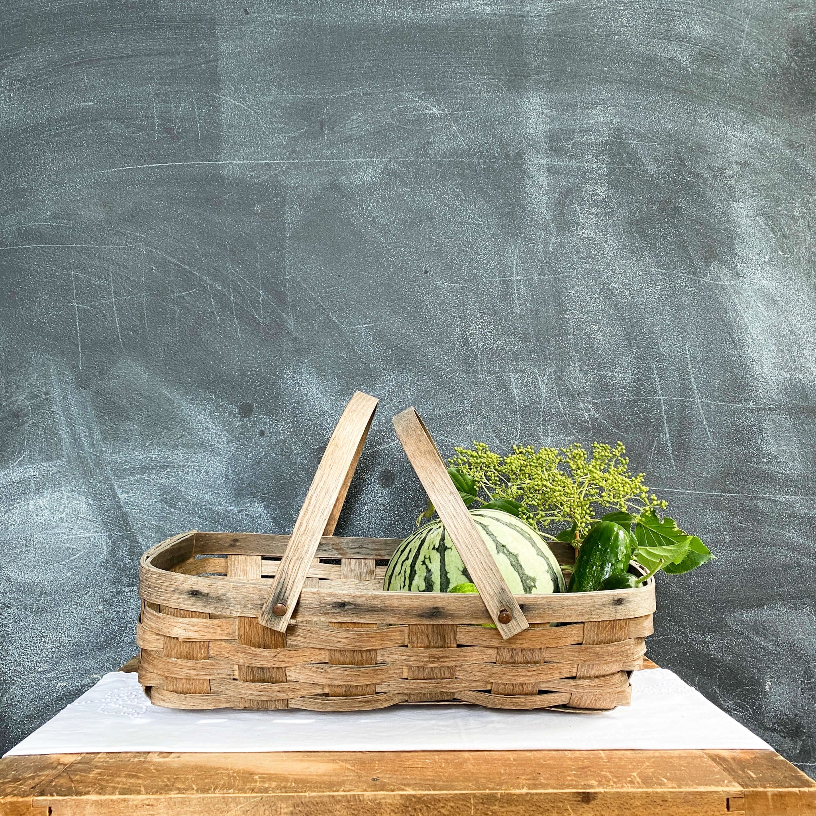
Does the green cucumber at x=601, y=556 fit in 20 millimetres of space side to side?
=> No
From the image, estimate how long the wooden basket rim really is.
=> 492 millimetres
In person, which is bigger, the white linen cloth or the woven splint basket?
=> The white linen cloth
What is the length of the small striped watermelon at its widest or tallest, whichever is longer?
=> 170 millimetres
